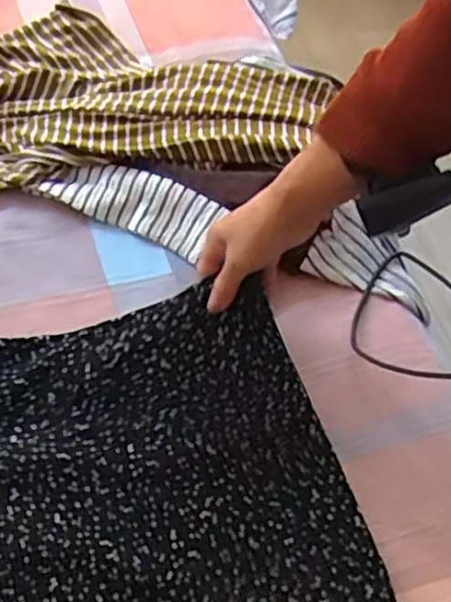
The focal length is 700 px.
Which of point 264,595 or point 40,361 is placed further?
point 40,361

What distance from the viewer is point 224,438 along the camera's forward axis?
1.931ft

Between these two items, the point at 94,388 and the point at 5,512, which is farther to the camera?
the point at 94,388

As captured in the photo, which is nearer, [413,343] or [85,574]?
[85,574]

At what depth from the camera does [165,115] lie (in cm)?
72.3

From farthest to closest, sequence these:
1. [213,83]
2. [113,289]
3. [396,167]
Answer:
[213,83], [113,289], [396,167]

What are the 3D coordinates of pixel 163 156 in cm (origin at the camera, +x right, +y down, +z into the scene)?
(-6.4, -14.6, 70.2)

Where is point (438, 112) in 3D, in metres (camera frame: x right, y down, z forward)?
(0.137, -0.122, 0.465)

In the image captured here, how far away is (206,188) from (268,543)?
336 millimetres

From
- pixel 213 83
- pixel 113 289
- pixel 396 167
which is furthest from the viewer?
pixel 213 83

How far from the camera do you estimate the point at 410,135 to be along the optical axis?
478 millimetres

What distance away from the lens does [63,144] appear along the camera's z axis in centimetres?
70.2

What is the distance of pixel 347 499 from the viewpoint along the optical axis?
0.571m

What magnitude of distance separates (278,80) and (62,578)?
542 millimetres

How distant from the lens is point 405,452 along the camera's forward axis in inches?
24.01

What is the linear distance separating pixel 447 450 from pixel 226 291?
23.6 centimetres

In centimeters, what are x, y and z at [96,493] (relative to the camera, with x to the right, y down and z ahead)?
(-10.5, 15.6, 56.0)

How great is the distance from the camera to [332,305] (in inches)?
26.85

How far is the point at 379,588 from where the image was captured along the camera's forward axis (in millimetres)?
536

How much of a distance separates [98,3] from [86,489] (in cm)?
56.0

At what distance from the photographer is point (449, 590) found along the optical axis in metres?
0.562

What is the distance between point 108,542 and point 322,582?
16.7 cm

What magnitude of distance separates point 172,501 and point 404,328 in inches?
11.03
